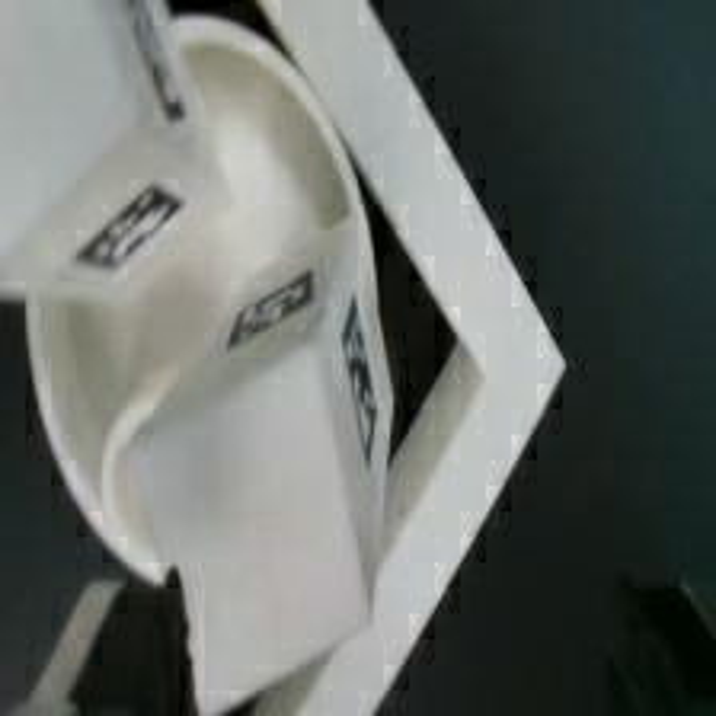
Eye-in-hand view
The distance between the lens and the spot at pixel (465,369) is 17.7 cm.
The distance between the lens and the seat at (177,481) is 9.1 cm.
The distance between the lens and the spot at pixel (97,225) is 10.0 cm.
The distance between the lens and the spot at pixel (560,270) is 19.5 cm.
